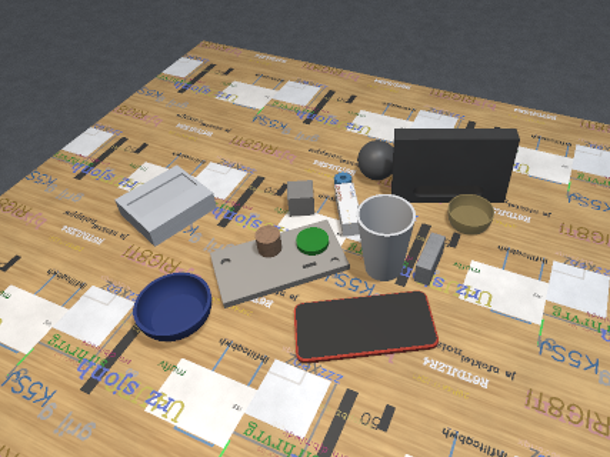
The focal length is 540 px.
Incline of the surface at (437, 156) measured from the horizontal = 90 degrees
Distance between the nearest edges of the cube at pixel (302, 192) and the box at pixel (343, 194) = 2.9 cm
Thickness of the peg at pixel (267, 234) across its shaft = 3.0 cm
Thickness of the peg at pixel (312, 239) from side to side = 4.1 cm
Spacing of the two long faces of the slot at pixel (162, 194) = 3.7 cm
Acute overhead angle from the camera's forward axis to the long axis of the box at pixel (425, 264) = 32 degrees
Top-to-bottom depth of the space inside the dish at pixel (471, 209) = 1.7 cm
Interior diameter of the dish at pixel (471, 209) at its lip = 5.6 cm
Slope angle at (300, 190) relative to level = 2 degrees
